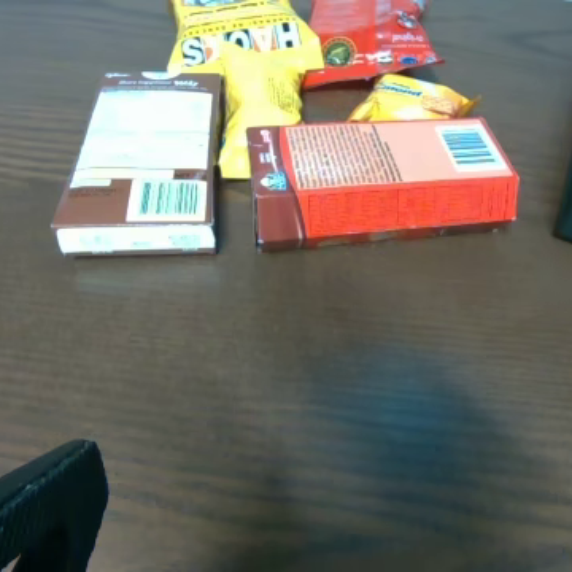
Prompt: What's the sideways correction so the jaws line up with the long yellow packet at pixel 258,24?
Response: Left 2.3 in

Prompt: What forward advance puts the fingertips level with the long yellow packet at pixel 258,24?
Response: 14.1 in

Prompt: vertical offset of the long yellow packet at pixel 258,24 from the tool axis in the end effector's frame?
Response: Up 3.1 in

